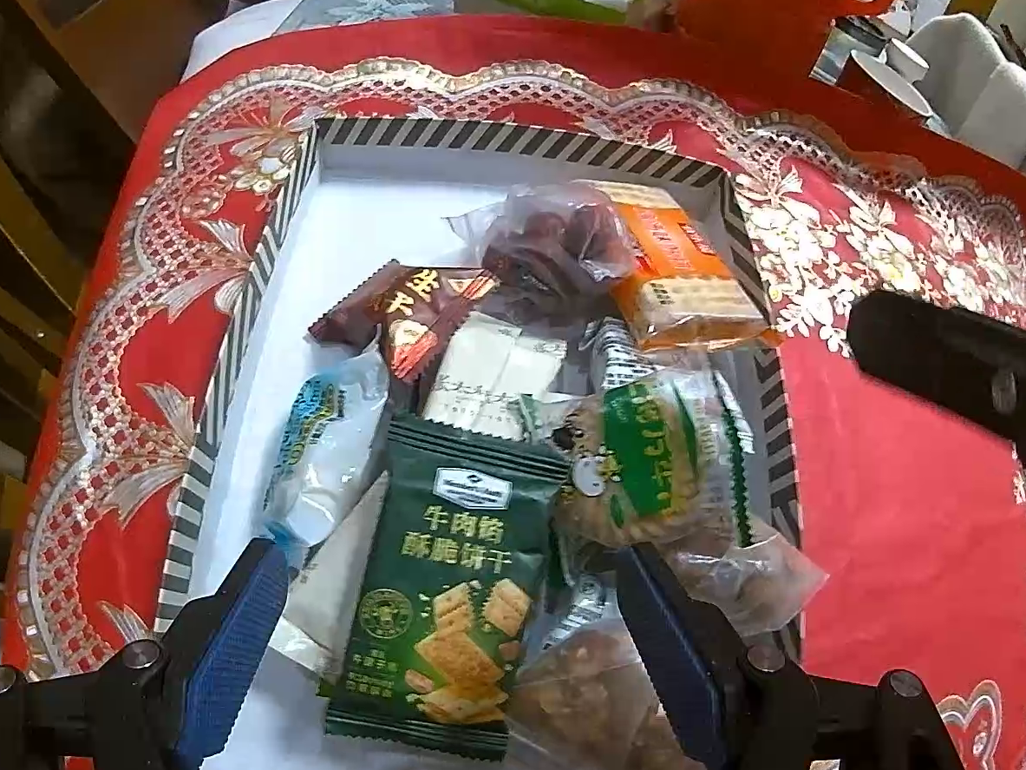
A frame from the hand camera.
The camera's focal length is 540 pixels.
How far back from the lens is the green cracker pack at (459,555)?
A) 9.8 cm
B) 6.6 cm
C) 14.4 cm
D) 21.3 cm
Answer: C
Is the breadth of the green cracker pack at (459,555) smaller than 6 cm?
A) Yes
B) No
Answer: A
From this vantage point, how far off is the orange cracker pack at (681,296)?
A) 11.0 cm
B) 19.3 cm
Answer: B
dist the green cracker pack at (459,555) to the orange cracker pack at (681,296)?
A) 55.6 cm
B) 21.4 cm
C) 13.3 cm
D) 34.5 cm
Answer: C
